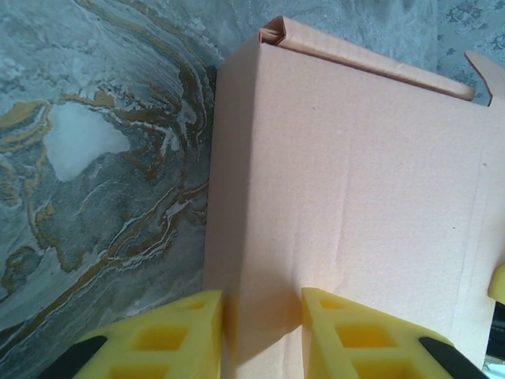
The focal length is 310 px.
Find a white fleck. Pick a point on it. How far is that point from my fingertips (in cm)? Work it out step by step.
Where the fingertips would meet: pixel (260, 306), depth ≈ 9.3 cm
White fleck: pixel (81, 136), depth ≈ 8.0 cm
Forward = object depth - fingertip depth = 8.0 - 9.3 = -1.3 cm
Right of the fingertips ≈ -4.7 cm
Down from the fingertips ≈ -4.9 cm
Total distance = √(forward² + right² + down²) = √((-1.3)² + (-4.7)² + (-4.9)²) = 6.9 cm
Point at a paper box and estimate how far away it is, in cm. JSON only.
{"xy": [358, 165], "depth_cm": 9.8}
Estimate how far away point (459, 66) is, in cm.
55.1
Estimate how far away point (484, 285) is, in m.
0.142
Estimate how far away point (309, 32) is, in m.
0.085
